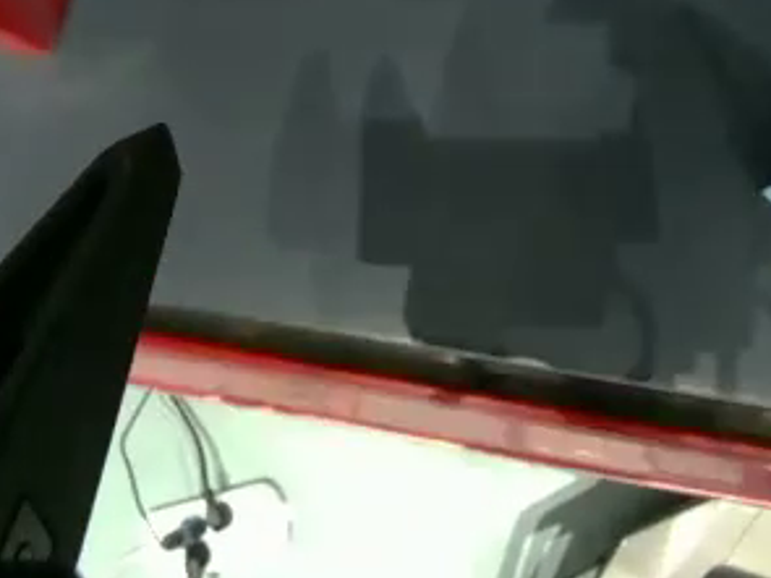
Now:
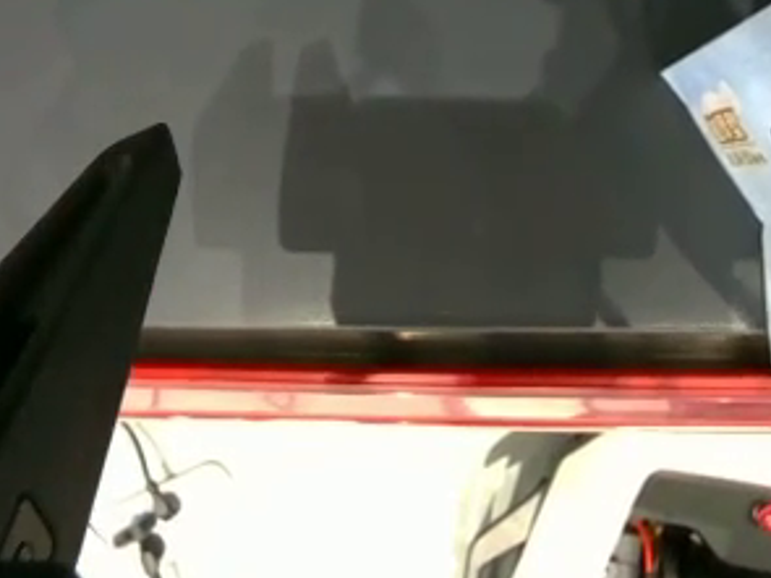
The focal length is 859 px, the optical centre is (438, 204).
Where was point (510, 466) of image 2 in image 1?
[562, 535]
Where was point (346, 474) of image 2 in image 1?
[396, 516]
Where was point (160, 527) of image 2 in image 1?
[209, 536]
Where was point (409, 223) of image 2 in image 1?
[669, 289]
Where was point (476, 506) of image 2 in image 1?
[520, 569]
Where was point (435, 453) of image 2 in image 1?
[487, 510]
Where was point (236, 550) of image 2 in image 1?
[277, 572]
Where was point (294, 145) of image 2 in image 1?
[575, 203]
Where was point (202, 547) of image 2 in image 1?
[244, 564]
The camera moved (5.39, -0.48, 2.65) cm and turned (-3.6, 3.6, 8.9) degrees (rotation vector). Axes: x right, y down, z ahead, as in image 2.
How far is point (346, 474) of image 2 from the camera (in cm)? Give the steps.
Same point in image 1: (396, 516)
Lens distortion: small
Without the rotation = (396, 516) rotated by (3.6, -3.6, -8.9) degrees = (387, 464)
Disparity in x = 387 - 346 = 41 px
Pixels from centre = 387 - 438 = -51 px
Depth = (focal length · move right - pixels from centre · move ahead) / disparity = (859 · 5.39 - (-51) · 2.65) / 41 = (4630.01 - (-135.15)) / 41 = 4765.16 / 41 = 116.2 cm
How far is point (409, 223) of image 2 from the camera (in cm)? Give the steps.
Same point in image 1: (669, 289)
Lens distortion: small
Without the rotation = (669, 289) rotated by (3.6, -3.6, -8.9) degrees = (618, 202)
Disparity in x = 618 - 409 = 209 px
Pixels from centre = 618 - 438 = 180 px
Depth = (focal length · move right - pixels from centre · move ahead) / disparity = (859 · 5.39 - 180 · 2.65) / 209 = (4630.01 - 477) / 209 = 4153.01 / 209 = 19.9 cm
